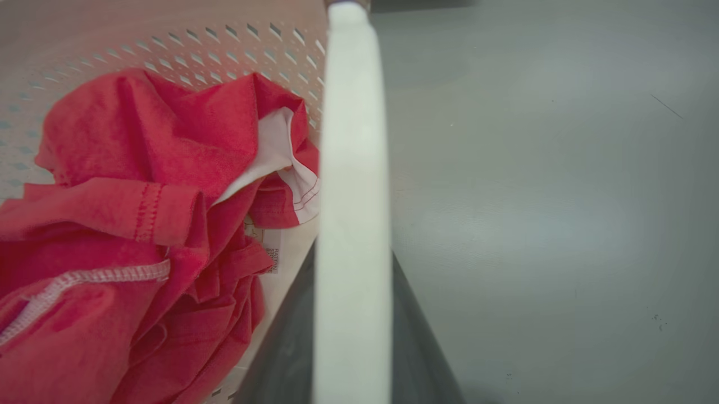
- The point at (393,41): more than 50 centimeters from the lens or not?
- No
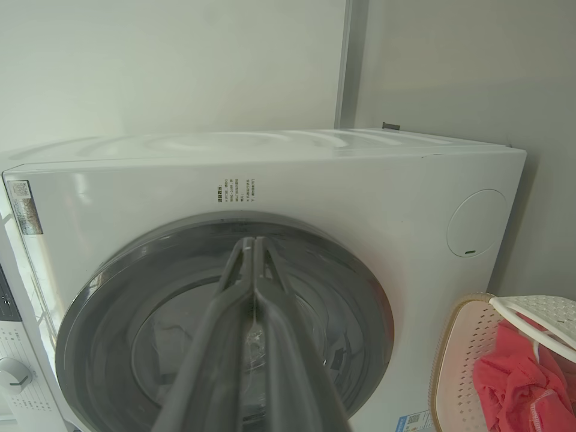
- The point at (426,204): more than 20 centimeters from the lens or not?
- Yes
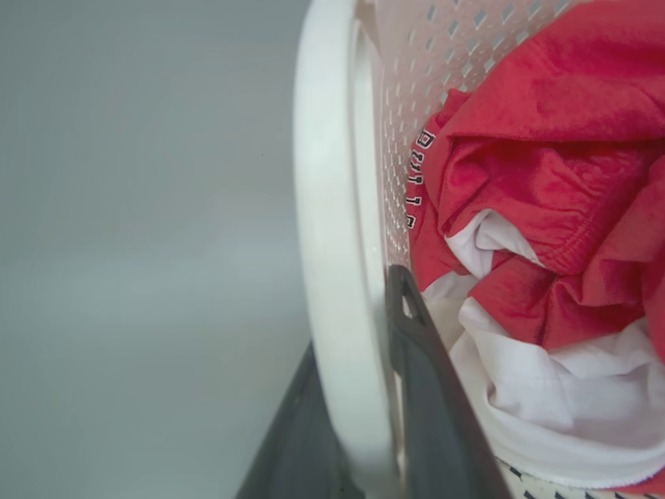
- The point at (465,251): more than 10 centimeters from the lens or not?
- Yes
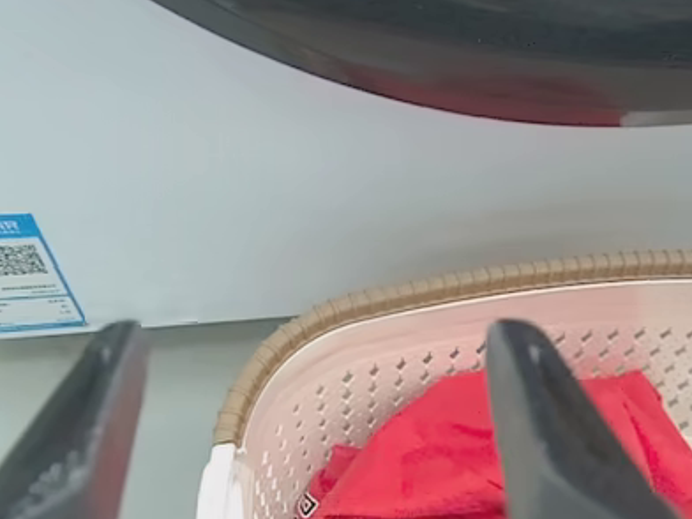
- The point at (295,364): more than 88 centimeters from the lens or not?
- No
